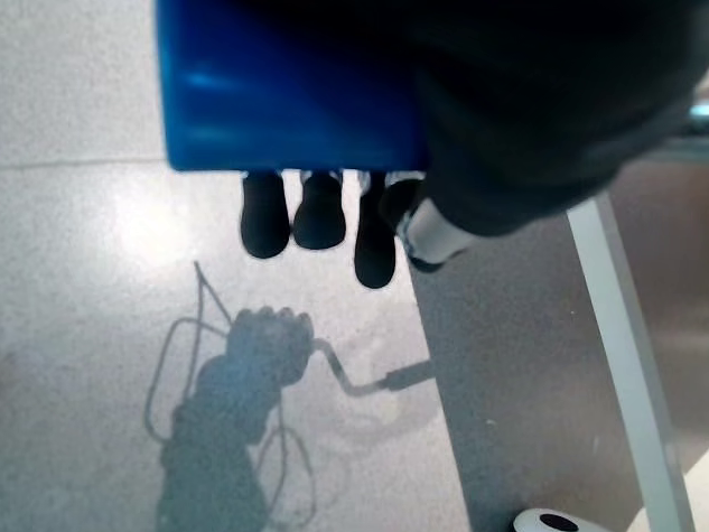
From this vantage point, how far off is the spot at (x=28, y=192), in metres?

~0.320 metres

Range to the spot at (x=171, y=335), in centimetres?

~34.5 centimetres

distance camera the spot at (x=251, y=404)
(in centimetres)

~36.2 centimetres

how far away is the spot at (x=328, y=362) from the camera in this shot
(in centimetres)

~40.8 centimetres

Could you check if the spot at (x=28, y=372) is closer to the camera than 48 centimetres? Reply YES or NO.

YES

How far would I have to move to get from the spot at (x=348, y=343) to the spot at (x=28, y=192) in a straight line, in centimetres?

~34.1 centimetres

